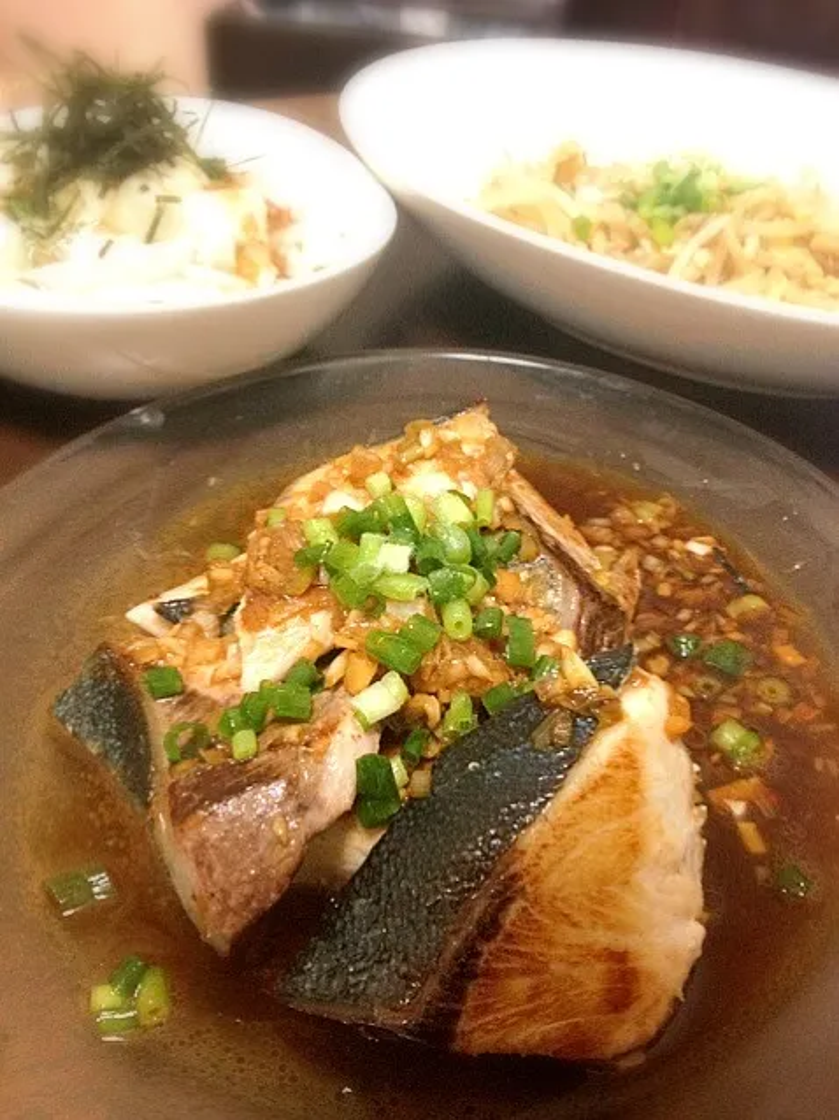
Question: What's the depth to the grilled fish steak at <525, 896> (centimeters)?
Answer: About 27 cm.

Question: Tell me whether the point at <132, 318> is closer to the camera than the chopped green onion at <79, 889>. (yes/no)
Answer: no

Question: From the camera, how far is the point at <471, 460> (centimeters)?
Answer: Maybe 35 cm.

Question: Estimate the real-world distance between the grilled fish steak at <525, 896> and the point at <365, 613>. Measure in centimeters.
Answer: Approximately 7 cm.

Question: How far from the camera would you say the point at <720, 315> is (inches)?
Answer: 15 in from the camera.

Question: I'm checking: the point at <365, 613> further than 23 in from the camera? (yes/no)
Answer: no

